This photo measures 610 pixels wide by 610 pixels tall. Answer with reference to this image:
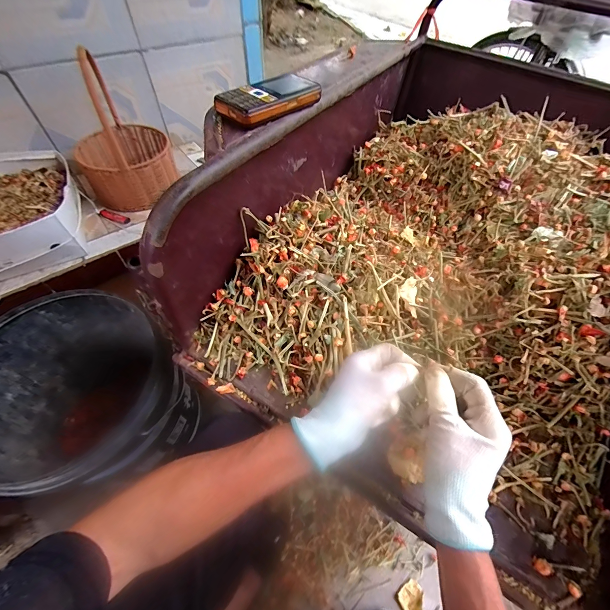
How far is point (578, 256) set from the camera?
415mm

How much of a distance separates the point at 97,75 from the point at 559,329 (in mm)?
1044

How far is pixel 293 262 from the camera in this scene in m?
0.411

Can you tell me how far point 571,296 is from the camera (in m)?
0.375

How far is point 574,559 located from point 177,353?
519 mm

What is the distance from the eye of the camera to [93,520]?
25.8 cm

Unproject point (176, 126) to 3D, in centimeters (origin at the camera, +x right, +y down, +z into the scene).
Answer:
(-42.6, -59.1, 97.1)

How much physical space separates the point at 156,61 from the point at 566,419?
3.742 ft

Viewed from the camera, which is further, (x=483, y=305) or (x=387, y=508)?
(x=483, y=305)

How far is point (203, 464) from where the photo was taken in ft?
0.922

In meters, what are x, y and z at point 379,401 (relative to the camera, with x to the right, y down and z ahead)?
(0.070, 0.091, 0.277)

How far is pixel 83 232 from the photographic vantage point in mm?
717

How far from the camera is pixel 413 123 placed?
0.671 meters

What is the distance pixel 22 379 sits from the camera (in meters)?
0.545

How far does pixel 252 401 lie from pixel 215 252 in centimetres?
20.2

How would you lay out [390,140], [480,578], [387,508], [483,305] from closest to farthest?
1. [480,578]
2. [387,508]
3. [483,305]
4. [390,140]

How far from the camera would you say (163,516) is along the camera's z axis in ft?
0.837

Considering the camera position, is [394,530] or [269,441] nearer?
[269,441]

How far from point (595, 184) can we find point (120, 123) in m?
1.103

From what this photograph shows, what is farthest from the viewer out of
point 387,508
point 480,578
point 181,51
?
point 181,51

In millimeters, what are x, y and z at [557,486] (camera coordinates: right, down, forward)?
(297, 213, 344)

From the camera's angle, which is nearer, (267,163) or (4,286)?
(267,163)

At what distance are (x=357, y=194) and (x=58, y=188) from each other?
700 mm
